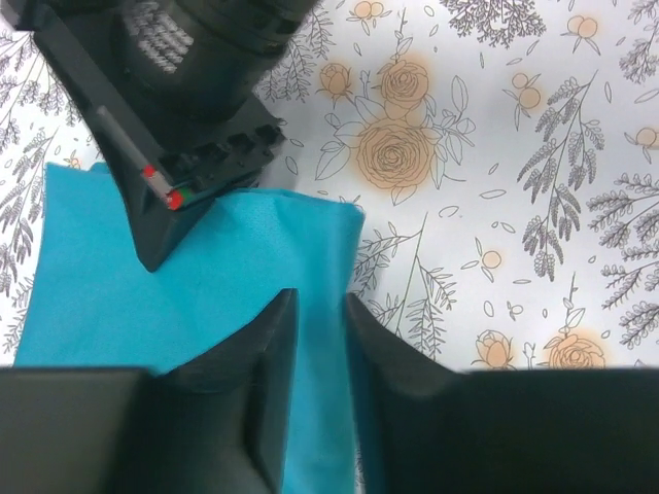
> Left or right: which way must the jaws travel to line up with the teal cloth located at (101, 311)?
Left, I think.
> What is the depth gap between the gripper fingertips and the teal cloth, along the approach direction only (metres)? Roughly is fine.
Around 0.04 m to go.
